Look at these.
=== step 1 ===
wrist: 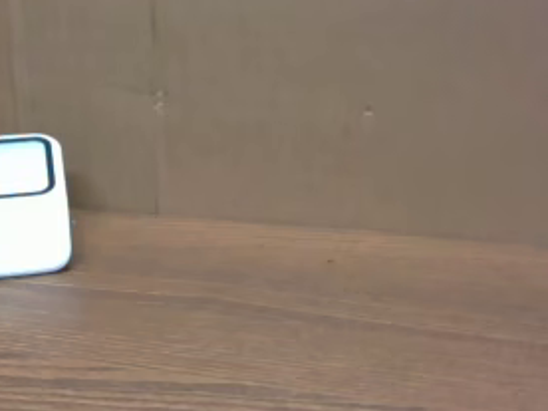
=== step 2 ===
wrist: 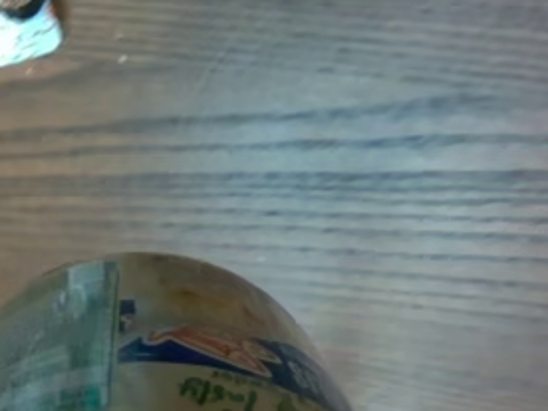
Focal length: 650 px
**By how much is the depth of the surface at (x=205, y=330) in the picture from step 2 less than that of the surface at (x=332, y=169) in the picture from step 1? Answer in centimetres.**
53.5 centimeters

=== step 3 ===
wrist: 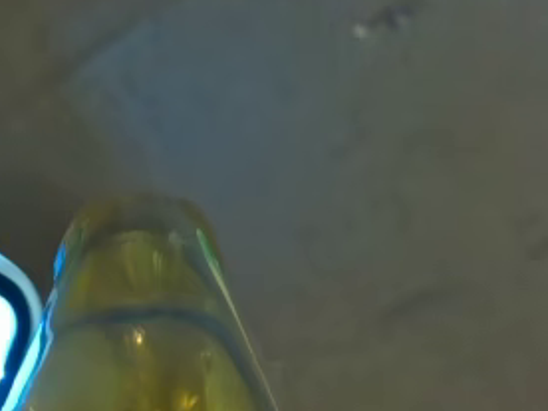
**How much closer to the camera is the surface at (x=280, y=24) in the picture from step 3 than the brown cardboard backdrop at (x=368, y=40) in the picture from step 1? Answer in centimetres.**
35.1 centimeters

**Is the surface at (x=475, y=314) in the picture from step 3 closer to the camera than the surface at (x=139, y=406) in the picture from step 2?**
no

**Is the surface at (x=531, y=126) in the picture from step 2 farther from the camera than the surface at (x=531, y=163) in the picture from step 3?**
no

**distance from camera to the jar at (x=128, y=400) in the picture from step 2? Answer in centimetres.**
approx. 6.7 centimeters

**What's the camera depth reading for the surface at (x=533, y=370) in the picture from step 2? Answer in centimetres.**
approx. 23.6 centimeters

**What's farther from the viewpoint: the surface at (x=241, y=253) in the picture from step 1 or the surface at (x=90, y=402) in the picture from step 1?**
the surface at (x=241, y=253) in the picture from step 1

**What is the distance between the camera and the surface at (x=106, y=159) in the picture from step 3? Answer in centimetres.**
approx. 25.3 centimeters

